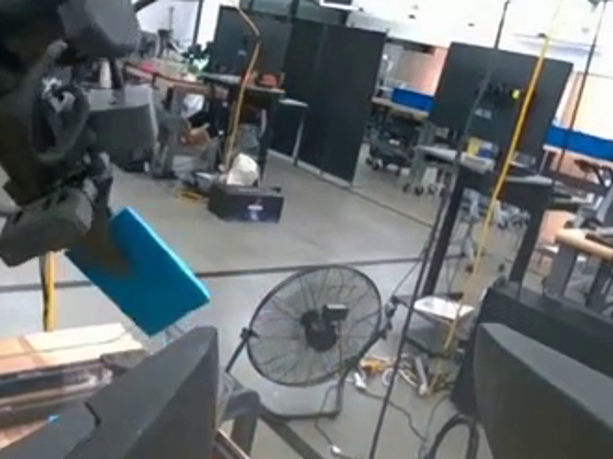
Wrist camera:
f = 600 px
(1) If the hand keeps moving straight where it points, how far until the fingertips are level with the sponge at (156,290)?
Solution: 33.8 centimetres
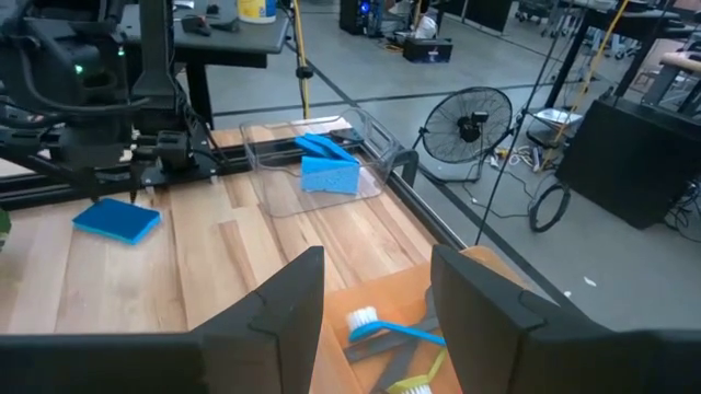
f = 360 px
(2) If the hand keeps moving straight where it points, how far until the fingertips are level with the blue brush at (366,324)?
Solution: 23.7 centimetres
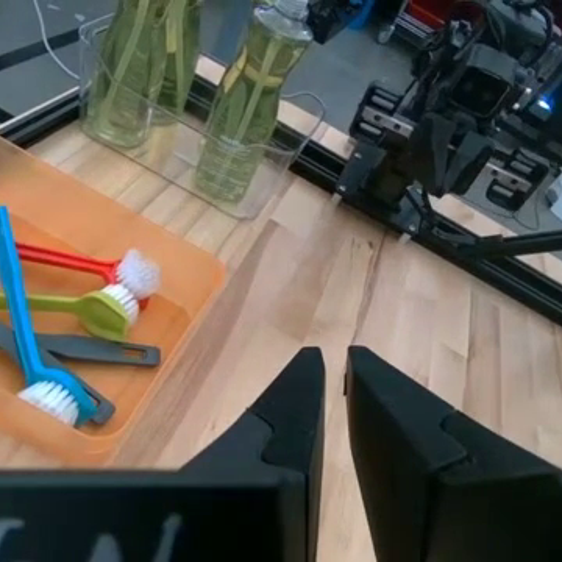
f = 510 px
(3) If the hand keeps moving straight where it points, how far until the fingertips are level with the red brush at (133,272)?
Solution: 29.7 centimetres
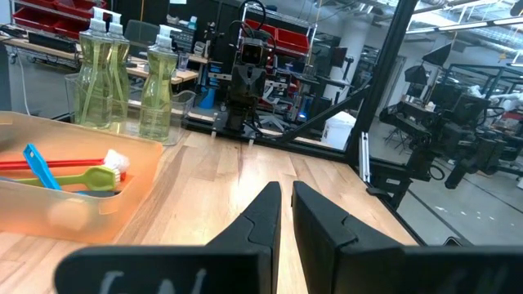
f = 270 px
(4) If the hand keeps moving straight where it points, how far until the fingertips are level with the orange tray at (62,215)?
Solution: 14.3 centimetres
